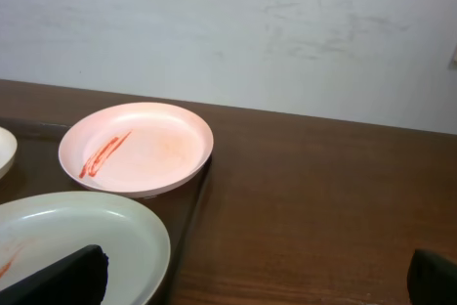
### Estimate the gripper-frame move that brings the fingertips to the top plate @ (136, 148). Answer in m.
0.170 left, then 0.115 down, then 0.330 forward

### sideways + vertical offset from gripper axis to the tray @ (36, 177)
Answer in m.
0.272 left, then 0.124 down

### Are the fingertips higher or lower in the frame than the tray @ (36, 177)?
lower

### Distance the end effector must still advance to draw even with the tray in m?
0.262

